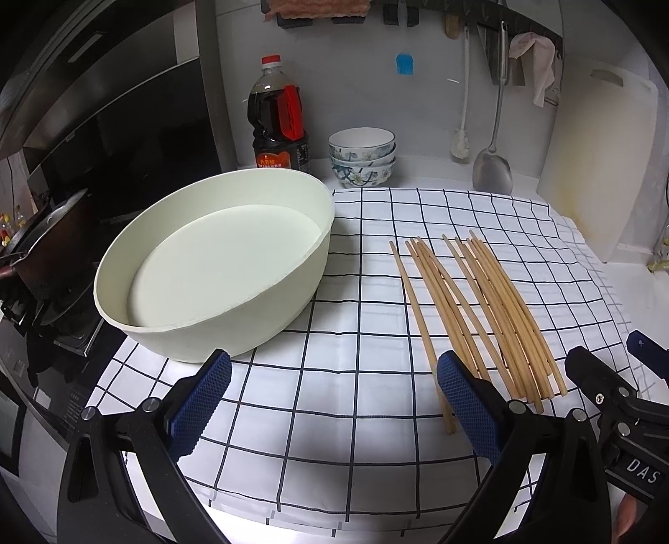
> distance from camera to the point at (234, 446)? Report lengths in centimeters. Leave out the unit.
15.3
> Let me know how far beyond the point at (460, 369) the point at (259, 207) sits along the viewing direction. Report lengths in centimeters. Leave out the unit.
27.3
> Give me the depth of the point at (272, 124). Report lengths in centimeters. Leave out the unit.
35.4
